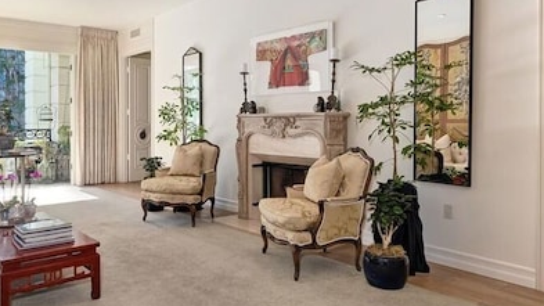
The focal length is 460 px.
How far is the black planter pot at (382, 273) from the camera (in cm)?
313.7
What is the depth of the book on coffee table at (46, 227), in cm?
294.4
